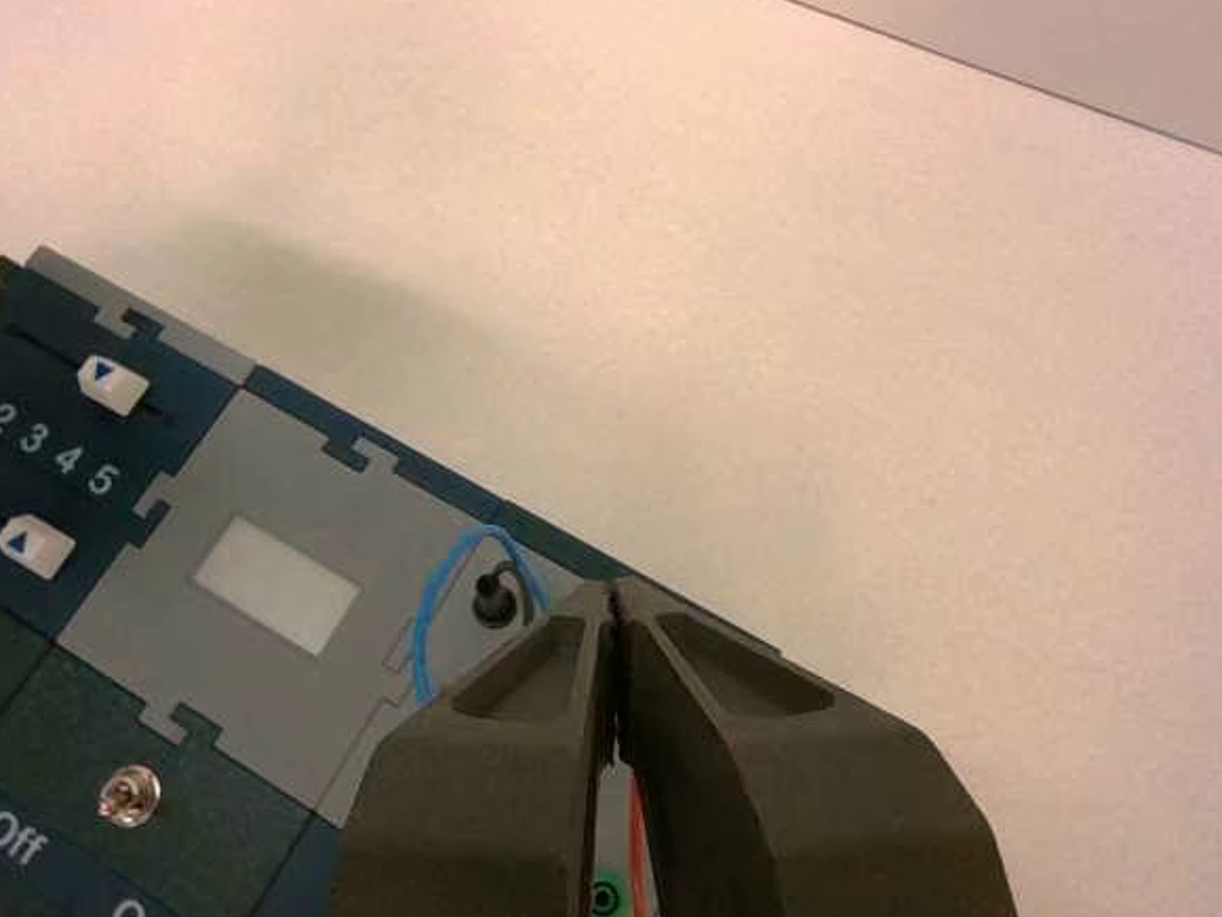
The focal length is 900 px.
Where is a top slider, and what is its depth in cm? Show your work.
Location: (114, 384)
Edge pixels: (78, 369), (140, 400)
Apparent size = √((140 − 78)² + (400 − 369)²) = 69 px
Actual size ≈ 2.3 cm
Depth = focal length × actual size / apparent size = 900 × 2.3 / 69 = 30.0 cm
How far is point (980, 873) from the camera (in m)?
0.069
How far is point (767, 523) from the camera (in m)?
0.374
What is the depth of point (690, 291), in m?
0.411
